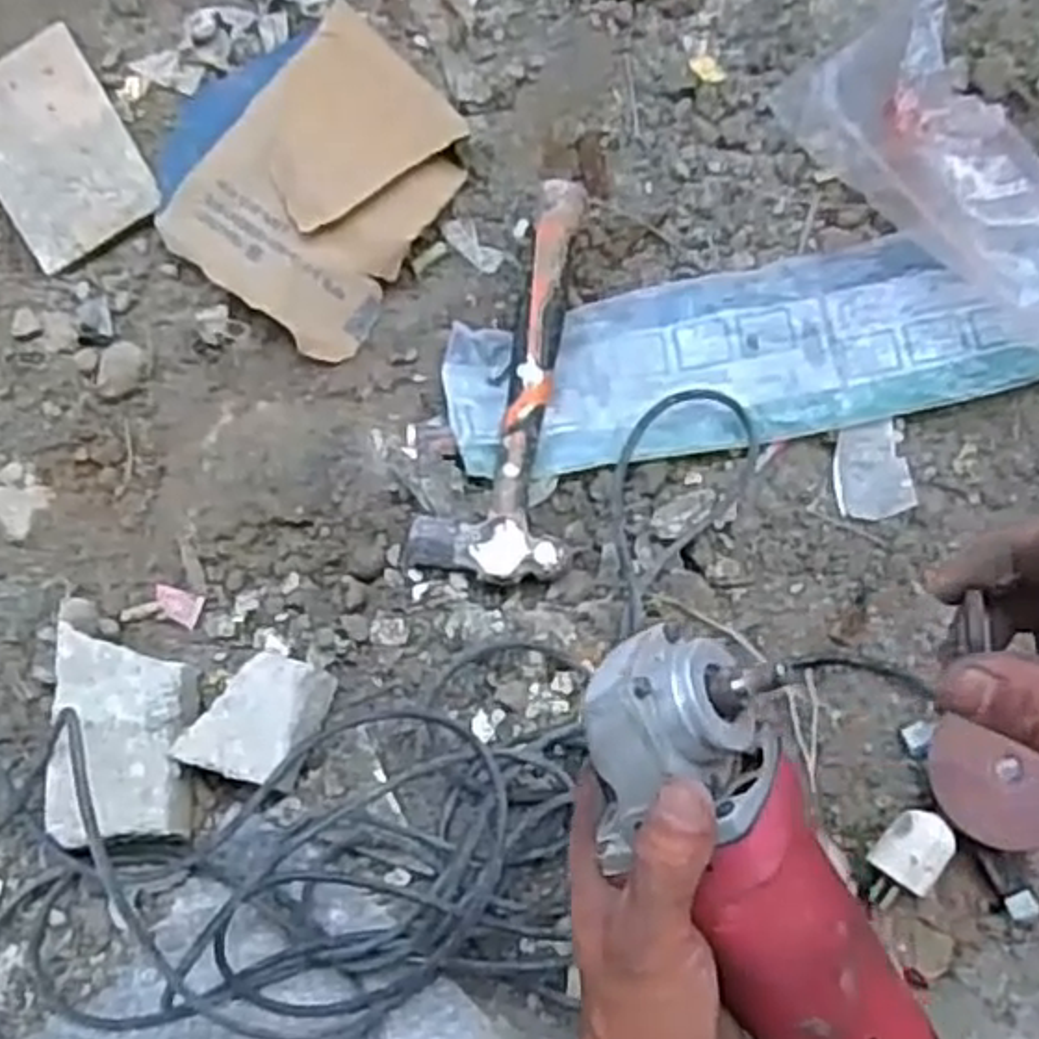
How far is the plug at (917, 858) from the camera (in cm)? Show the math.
Opposite edges: (942, 818), (889, 883)
True span parallel to the image plane ≈ 4.8 cm
Span in the image = sqrt((942 - 889)^2 + (883 - 818)^2) = 84 px
Focal length ≈ 1120 px
Depth = focal length * true span / span in the image = 1120 * 4.8 / 84 = 64.0 cm
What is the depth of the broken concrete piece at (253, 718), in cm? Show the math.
Opposite edges: (308, 663), (212, 773)
True span parallel to the image plane ≈ 8.7 cm
Span in the image = sqrt((308 - 212)^2 + (773 - 663)^2) = 146 px
Depth = focal length * true span / span in the image = 1120 * 8.7 / 146 = 66.7 cm
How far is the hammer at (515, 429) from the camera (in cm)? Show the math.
Opposite edges: (544, 182), (518, 579)
True span parallel to the image plane ≈ 24.7 cm
Span in the image = sqrt((544 - 518)^2 + (579 - 182)^2) = 398 px
Depth = focal length * true span / span in the image = 1120 * 24.7 / 398 = 69.5 cm
